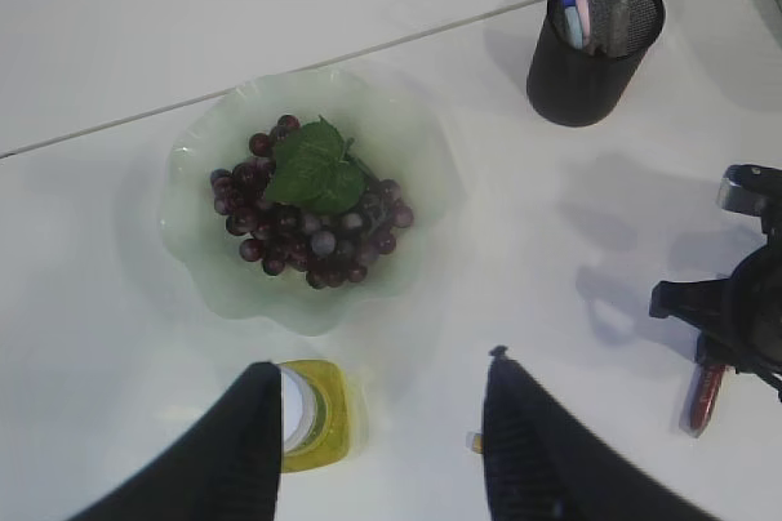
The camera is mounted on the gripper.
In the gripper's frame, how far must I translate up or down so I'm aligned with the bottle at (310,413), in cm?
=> Down by 11.0 cm
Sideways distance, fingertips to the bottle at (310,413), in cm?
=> Left by 3.1 cm
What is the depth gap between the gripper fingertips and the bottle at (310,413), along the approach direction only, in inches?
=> 5.8 in
